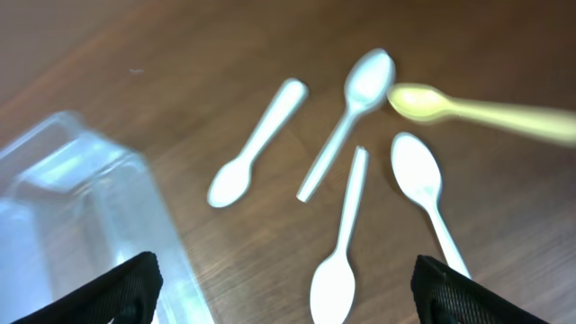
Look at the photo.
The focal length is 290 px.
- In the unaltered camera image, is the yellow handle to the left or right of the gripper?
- right
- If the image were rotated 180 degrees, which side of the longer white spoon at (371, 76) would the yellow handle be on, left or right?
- left
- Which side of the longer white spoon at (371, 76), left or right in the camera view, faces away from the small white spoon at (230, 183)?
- right
